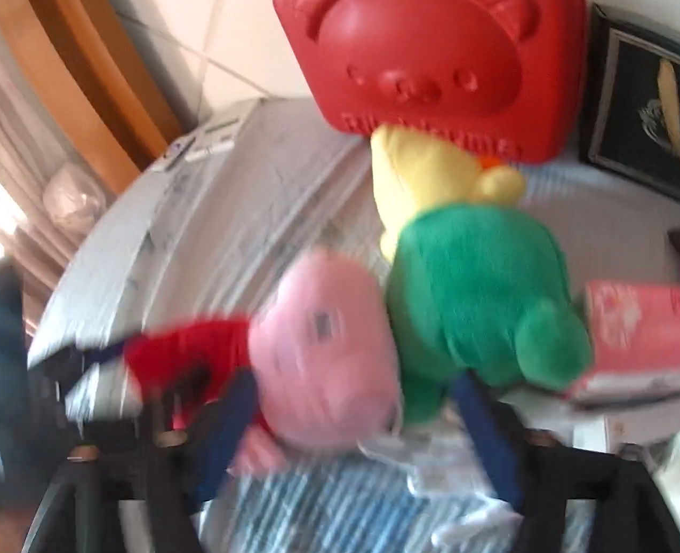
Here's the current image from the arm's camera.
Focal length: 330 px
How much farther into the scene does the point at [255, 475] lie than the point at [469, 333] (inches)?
2.4 in
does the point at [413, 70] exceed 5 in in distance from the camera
yes
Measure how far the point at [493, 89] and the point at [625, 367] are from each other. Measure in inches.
8.1 in
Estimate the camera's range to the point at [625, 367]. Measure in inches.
3.9 in
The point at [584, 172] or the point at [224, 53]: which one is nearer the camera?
the point at [584, 172]
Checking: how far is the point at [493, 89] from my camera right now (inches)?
7.8 in
